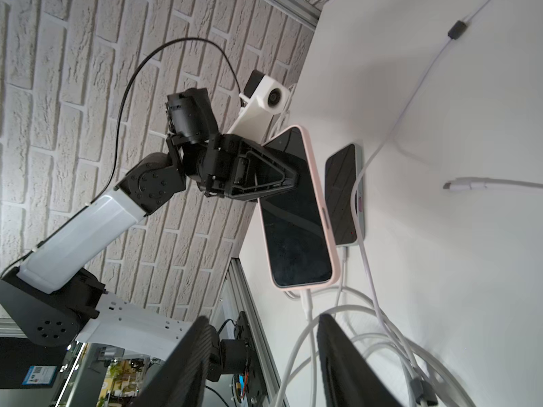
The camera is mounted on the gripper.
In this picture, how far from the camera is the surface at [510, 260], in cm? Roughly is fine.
around 19 centimetres
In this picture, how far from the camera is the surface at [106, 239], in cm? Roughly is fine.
around 33 centimetres
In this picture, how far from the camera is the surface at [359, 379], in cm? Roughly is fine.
around 6 centimetres
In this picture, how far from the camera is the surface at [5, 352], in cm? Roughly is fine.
around 63 centimetres
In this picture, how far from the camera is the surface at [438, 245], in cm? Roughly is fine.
around 24 centimetres
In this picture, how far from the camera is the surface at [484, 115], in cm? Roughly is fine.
around 22 centimetres
